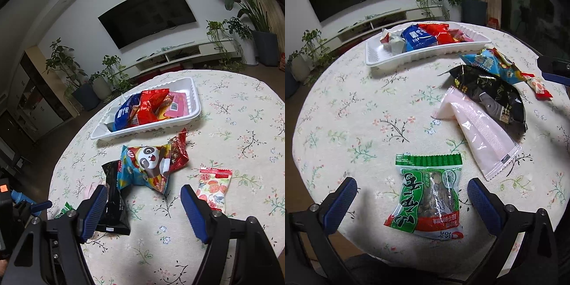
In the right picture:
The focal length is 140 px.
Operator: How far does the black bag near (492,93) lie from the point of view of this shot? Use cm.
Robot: 13.4 centimeters.
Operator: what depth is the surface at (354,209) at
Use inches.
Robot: 4.6 inches.
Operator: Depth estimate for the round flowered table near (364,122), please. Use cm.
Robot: 17.2 centimeters.
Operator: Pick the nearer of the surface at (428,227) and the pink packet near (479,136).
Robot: The surface at (428,227).
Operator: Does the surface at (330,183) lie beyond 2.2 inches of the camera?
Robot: Yep.
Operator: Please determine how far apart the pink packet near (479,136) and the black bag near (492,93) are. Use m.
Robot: 0.053 meters.
